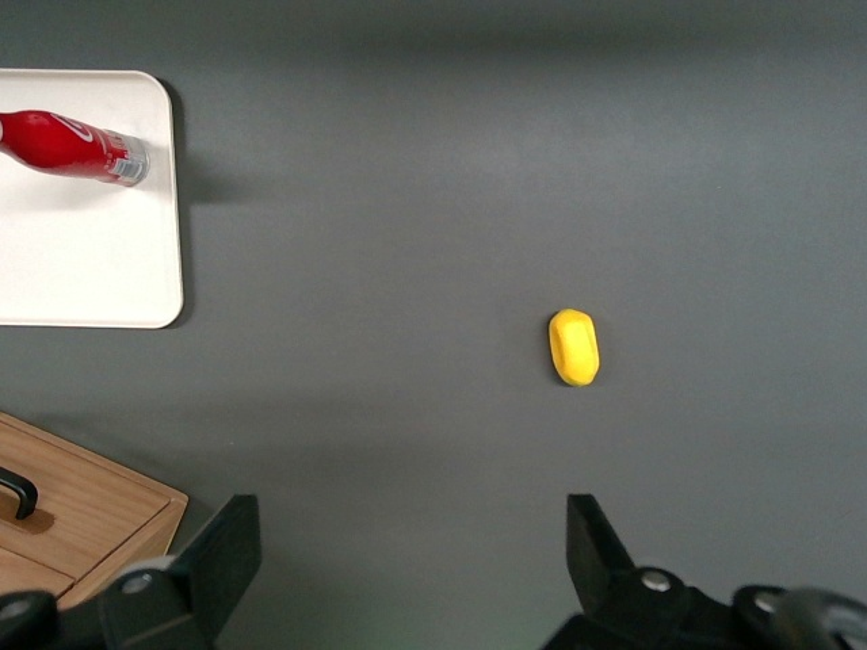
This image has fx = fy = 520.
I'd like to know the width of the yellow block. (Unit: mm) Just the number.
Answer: 44
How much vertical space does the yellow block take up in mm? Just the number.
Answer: 48
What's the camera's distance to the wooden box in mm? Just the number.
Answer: 518
